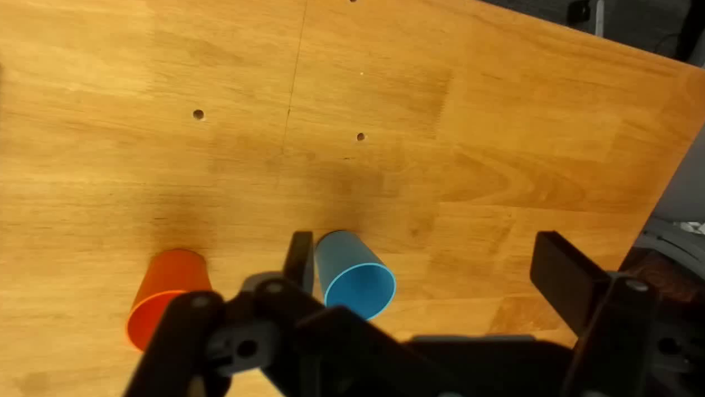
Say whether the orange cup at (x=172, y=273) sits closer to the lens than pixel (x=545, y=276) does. no
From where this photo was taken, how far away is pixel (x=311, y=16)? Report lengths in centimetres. 36.5
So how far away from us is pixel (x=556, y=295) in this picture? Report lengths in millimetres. 144
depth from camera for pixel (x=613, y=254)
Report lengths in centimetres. 65.8
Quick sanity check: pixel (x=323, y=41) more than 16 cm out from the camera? yes
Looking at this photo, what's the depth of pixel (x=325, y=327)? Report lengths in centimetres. 8.9
